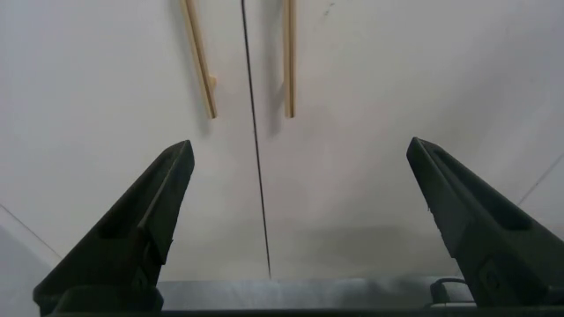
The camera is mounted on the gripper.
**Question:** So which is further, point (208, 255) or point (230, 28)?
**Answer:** point (208, 255)

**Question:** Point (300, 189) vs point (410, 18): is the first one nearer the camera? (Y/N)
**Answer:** N.

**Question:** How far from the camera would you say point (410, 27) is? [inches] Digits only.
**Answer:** 9.8

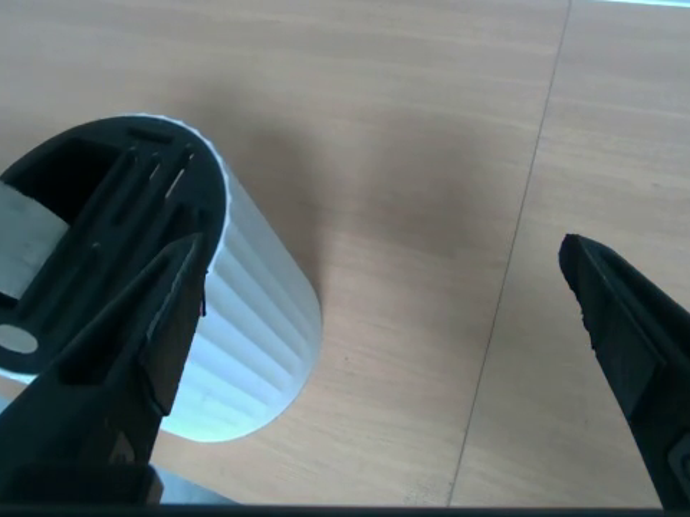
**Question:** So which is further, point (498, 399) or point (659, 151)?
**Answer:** point (659, 151)

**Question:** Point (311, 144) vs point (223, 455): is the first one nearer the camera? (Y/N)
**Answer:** N.

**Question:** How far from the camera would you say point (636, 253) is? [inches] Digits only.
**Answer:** 16.3

